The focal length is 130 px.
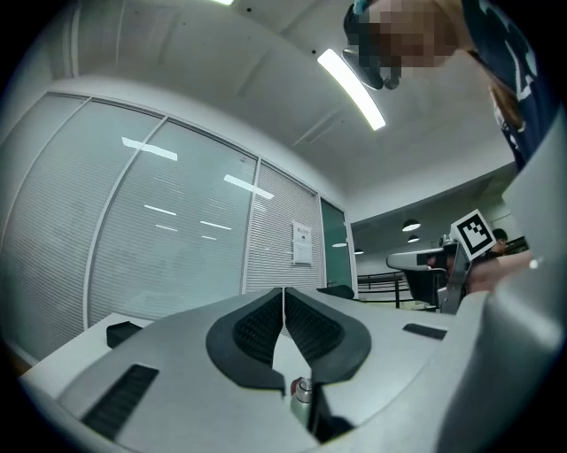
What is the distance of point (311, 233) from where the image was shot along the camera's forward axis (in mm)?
1691

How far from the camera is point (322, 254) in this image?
5.555ft

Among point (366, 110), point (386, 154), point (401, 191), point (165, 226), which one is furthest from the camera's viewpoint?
point (386, 154)

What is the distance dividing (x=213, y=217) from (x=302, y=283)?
109.8 centimetres

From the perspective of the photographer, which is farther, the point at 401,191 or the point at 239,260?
the point at 401,191

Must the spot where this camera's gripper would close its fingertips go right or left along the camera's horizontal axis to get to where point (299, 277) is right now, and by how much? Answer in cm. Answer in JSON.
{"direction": "right", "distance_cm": 17.0}

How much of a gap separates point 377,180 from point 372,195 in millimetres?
337

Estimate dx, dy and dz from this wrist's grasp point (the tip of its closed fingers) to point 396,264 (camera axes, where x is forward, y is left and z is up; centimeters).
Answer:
(7.0, -18.4, -1.5)

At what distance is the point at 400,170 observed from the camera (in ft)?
6.624

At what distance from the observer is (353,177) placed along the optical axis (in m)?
2.780

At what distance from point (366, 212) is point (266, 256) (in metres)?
2.212

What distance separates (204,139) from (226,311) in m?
1.528

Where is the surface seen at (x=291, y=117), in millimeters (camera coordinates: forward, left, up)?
(2023, -159, 1911)

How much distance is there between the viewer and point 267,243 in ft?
4.048

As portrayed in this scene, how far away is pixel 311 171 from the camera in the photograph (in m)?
2.180

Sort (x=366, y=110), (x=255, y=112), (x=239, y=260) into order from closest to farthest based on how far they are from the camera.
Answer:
1. (x=239, y=260)
2. (x=366, y=110)
3. (x=255, y=112)

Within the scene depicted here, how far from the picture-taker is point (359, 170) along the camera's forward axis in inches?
105.92

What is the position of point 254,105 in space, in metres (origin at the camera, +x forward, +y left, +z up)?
(1.719, 0.441, 1.906)

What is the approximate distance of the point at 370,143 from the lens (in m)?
2.310

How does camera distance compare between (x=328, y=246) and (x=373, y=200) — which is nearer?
(x=328, y=246)

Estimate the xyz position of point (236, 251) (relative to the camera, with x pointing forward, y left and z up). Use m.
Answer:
(1.034, 0.363, -0.226)

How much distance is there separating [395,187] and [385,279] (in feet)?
5.562

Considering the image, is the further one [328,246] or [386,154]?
[386,154]

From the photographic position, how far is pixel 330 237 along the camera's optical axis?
1.985m

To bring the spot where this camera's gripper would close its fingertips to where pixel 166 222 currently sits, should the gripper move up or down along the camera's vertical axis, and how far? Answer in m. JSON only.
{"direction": "up", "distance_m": 0.061}

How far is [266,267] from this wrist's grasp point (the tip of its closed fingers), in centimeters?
110.9

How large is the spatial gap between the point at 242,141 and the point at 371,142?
104.31 inches
